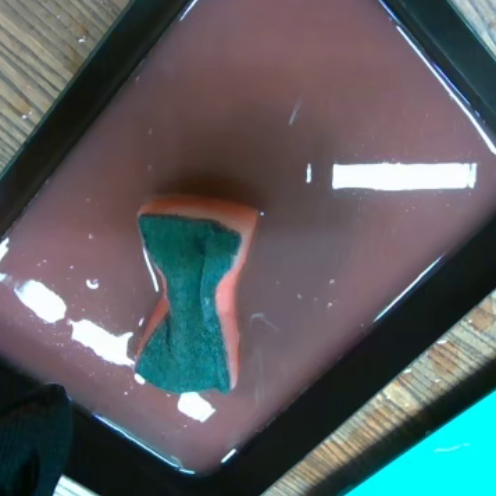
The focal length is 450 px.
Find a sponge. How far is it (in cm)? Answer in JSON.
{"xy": [197, 229], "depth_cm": 19.3}
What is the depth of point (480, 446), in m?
0.277
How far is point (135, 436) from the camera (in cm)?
26.0
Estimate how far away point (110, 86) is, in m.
0.191
